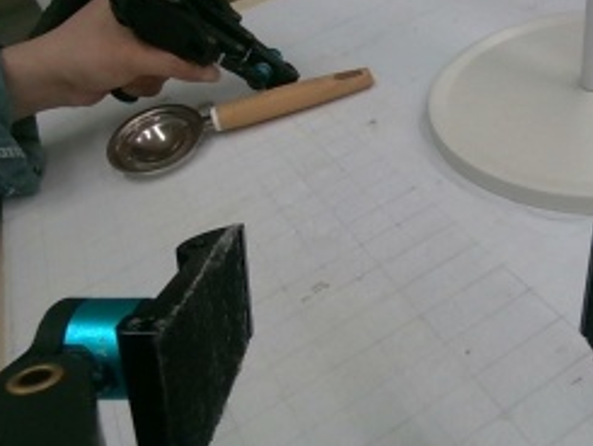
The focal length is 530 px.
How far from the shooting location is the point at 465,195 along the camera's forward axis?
0.285 metres

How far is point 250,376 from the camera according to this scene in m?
0.243

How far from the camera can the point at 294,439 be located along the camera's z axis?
0.702ft

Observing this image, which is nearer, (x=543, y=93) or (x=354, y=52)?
(x=543, y=93)

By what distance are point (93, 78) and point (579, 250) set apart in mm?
337

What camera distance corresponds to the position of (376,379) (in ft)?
0.727

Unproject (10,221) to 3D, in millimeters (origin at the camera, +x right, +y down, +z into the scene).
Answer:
(-203, 0, 406)

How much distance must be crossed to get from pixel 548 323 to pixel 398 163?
143mm

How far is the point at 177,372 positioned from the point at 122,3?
34.9cm

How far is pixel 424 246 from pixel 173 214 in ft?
0.557

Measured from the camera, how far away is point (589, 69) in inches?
11.60

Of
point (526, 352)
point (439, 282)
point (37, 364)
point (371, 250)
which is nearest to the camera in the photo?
point (37, 364)

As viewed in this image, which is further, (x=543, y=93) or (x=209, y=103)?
(x=209, y=103)

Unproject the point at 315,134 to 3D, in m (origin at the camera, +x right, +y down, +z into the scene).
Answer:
(0.015, -0.062, 0.374)

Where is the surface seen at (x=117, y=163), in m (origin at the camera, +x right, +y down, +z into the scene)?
(-0.128, -0.043, 0.405)

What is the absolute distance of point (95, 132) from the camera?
47.5cm

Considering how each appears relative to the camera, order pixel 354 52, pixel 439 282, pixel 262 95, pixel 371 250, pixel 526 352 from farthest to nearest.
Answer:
pixel 354 52, pixel 262 95, pixel 371 250, pixel 439 282, pixel 526 352

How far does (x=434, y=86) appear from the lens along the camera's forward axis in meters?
0.355

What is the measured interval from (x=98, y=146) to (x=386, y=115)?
0.240m

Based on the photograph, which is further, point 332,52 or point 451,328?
point 332,52

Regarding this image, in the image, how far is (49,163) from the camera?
455 millimetres

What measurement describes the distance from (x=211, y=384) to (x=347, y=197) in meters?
0.234

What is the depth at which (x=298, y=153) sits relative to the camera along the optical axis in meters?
0.361
